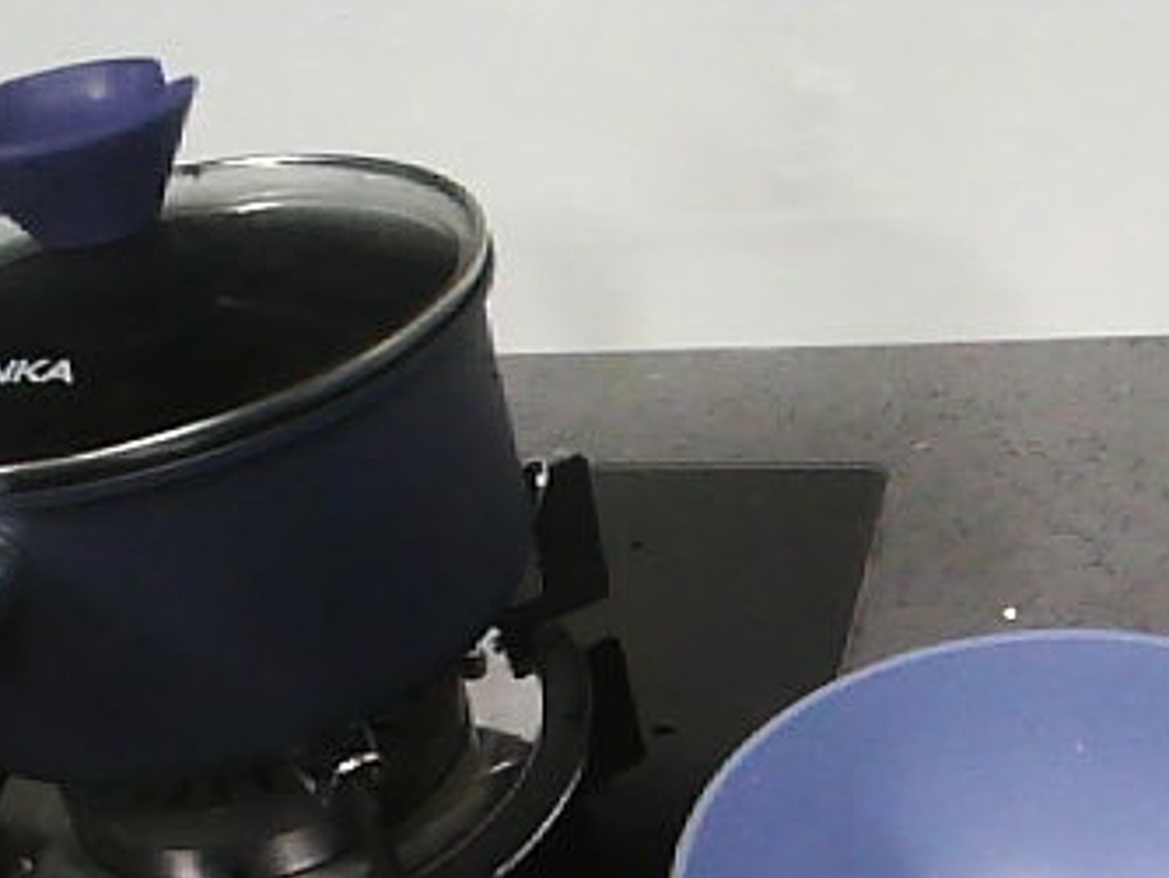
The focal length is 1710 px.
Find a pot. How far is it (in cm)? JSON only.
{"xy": [152, 442], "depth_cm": 34.3}
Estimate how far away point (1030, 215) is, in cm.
63.4
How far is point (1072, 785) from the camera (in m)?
0.380
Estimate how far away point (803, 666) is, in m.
0.501
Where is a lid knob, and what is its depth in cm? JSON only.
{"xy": [68, 145], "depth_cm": 38.0}
